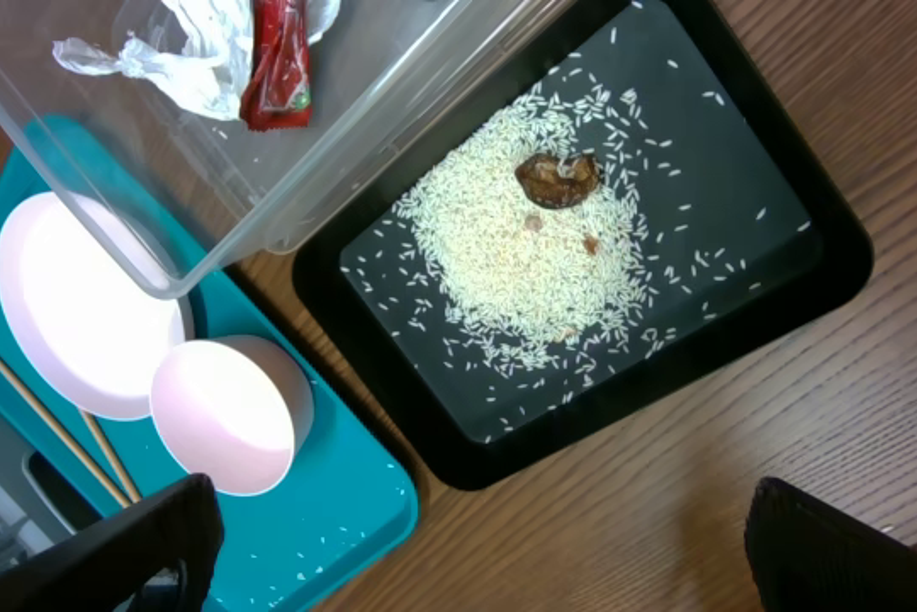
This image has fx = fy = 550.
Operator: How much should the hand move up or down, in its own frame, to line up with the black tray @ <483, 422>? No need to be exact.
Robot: down by 16 cm
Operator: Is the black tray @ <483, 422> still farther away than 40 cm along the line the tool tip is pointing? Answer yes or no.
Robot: no
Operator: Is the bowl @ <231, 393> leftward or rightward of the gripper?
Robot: left
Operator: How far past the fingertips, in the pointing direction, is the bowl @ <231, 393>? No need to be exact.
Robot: roughly 27 cm
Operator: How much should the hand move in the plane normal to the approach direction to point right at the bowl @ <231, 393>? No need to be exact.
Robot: left by 19 cm and down by 16 cm
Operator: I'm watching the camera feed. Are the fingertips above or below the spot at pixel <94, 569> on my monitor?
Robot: above
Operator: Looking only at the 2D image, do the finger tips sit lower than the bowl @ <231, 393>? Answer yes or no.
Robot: yes
